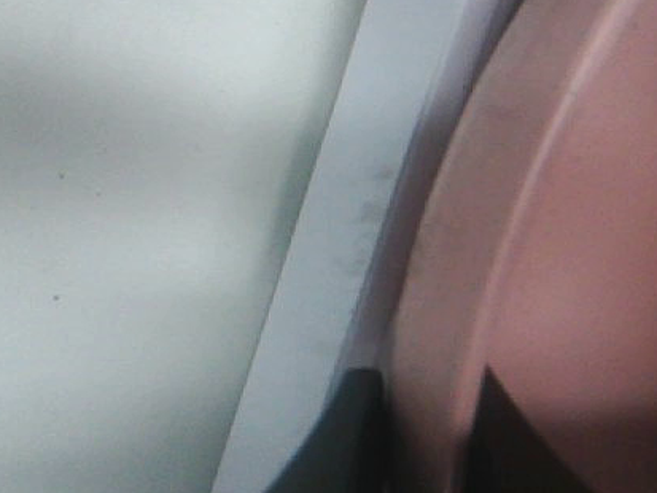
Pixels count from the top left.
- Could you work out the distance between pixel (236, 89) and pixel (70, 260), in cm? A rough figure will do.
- 5 centimeters
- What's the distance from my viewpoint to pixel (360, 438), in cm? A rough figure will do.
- 9 centimeters
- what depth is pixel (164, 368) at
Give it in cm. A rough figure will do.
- 18 centimeters
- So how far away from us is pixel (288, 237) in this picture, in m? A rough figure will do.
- 0.18 meters
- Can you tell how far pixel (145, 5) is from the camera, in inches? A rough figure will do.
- 6 inches
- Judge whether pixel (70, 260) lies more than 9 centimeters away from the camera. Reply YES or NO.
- YES
